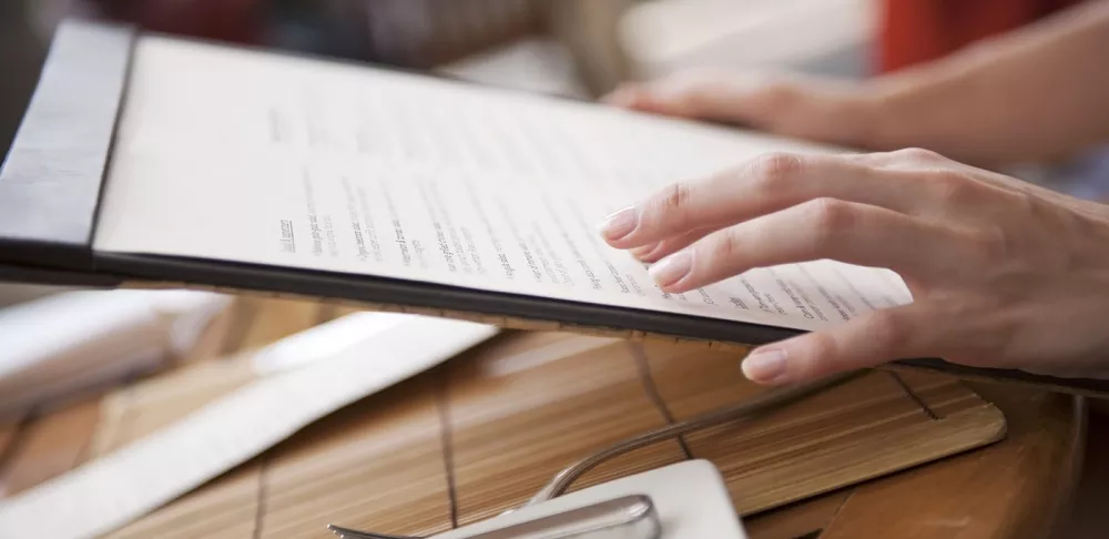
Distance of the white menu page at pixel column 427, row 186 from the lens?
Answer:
346 mm.
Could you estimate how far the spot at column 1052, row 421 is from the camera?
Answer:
311 mm.
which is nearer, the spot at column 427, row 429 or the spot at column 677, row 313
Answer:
The spot at column 677, row 313.
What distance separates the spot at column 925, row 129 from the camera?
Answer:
490 mm.
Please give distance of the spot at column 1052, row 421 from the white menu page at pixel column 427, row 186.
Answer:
168 mm.
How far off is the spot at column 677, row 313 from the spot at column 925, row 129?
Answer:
233 mm.
